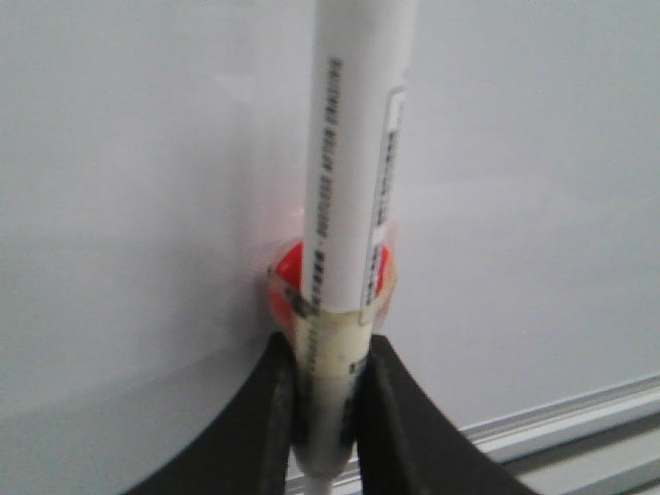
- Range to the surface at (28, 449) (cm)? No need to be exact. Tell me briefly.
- The range from the camera to the surface at (28, 449) is 12 centimeters.
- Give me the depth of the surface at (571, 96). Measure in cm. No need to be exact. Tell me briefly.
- From the lens, the surface at (571, 96) is about 13 centimeters away.
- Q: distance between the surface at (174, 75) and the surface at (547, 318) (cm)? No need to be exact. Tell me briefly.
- Measured point to point, the surface at (174, 75) and the surface at (547, 318) are 14 centimeters apart.
